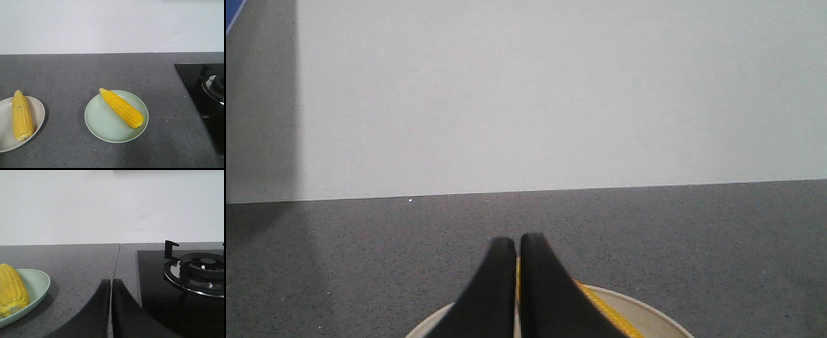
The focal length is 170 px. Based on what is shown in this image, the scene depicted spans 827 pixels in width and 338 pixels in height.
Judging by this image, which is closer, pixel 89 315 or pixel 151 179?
pixel 89 315

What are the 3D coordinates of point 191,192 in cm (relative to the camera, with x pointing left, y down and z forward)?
(-26.5, -19.0, 59.3)

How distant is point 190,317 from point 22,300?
26.9 cm

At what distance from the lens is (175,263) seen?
44.1 centimetres

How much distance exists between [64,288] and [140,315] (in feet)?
1.101

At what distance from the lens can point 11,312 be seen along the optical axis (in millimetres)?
276

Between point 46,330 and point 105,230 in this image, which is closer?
point 46,330

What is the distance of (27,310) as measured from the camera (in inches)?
11.21

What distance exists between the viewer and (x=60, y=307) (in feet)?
1.052

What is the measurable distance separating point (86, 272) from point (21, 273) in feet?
0.499

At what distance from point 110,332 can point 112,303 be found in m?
0.166

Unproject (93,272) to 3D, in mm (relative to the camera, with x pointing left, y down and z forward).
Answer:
(50, 63, 447)

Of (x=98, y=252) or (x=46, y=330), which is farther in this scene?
(x=98, y=252)

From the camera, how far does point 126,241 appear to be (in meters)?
0.671

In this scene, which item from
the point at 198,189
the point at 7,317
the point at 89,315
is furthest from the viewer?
the point at 198,189

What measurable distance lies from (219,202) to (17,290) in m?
0.643

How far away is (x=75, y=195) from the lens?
24.91 inches

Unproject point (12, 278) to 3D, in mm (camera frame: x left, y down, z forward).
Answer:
(190, 57, 331)

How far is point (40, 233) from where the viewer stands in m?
0.699

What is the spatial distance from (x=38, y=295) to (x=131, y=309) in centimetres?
31.9

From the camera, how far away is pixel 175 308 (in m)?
0.287

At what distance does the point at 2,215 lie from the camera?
66.7 cm

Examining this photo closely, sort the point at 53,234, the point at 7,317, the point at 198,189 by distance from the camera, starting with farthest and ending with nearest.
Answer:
the point at 53,234 → the point at 198,189 → the point at 7,317
